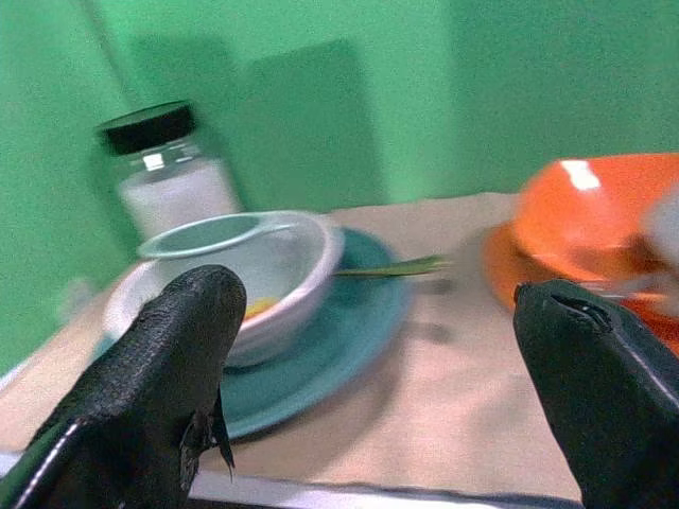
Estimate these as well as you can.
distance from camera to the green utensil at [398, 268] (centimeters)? Roughly 30.0 cm from the viewpoint.
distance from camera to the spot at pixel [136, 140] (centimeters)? Roughly 39.4 cm from the viewpoint.
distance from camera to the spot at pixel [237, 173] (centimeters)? Roughly 49.2 cm from the viewpoint.
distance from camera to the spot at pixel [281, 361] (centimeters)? Roughly 28.1 cm from the viewpoint.
